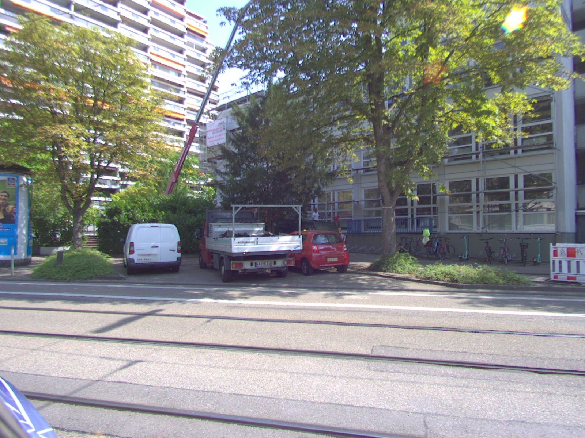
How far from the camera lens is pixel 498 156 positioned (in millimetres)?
18439

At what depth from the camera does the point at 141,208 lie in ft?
70.0

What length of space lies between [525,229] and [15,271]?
21.9m

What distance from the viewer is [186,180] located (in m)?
57.9

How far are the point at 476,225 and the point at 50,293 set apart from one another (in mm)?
18653

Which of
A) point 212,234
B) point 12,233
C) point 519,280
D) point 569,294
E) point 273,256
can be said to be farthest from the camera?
point 12,233

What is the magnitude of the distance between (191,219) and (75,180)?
534cm

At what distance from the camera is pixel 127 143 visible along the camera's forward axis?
15406 mm

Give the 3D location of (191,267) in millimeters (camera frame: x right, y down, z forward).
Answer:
(-3923, 1842, 14297)

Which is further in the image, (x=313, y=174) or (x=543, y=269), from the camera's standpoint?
(x=313, y=174)

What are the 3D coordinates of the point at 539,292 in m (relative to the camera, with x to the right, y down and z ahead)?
(5.73, 1.65, 8.27)

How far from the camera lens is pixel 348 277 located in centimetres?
1082

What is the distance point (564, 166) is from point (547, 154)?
0.93 metres

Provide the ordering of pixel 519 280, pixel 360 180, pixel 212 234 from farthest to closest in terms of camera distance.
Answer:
pixel 360 180 > pixel 212 234 > pixel 519 280

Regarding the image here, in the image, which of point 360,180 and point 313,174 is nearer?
point 313,174

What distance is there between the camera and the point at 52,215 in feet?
66.5

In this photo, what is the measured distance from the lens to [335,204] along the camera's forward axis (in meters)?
28.5

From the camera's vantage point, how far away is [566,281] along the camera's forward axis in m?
9.18

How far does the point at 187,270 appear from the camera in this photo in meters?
13.4

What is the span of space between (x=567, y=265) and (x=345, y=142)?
10.4 metres

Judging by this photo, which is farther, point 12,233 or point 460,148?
point 460,148

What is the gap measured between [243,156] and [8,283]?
10.9 metres

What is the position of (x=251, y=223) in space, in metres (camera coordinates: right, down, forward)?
(-1.47, 0.17, 13.19)
